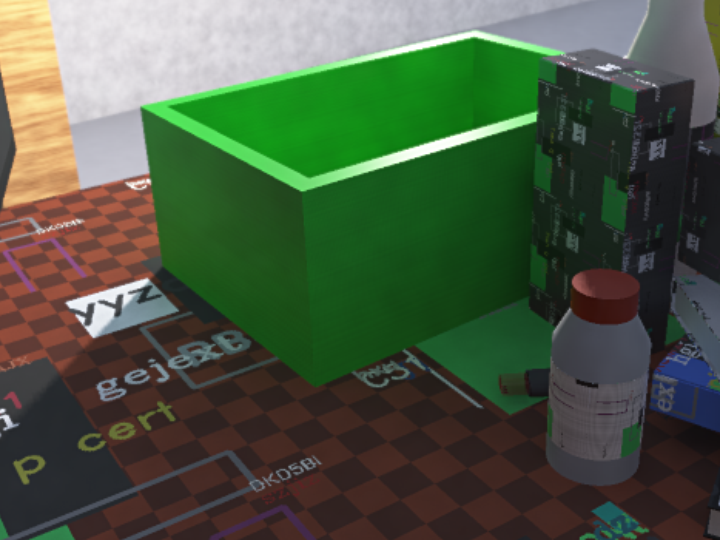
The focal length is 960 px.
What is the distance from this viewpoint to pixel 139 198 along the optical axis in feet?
2.665

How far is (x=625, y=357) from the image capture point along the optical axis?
43.5cm

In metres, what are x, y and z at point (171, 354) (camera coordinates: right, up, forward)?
(-0.114, -0.051, 0.586)

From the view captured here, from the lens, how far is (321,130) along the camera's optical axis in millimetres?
719

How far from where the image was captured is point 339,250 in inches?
20.60

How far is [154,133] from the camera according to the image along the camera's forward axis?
2.076 feet

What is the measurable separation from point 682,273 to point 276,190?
0.276 m

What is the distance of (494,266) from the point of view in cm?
60.3

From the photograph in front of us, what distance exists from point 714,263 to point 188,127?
0.318 meters

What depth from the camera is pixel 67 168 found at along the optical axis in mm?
1948

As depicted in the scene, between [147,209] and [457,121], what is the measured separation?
26.7cm

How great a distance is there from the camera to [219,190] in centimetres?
57.6

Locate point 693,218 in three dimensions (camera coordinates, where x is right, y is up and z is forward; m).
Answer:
(0.180, 0.028, 0.521)

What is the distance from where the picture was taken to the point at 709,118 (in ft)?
1.895

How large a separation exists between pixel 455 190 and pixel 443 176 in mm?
15

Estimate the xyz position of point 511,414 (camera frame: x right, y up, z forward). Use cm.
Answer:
(8.1, -7.7, 51.9)
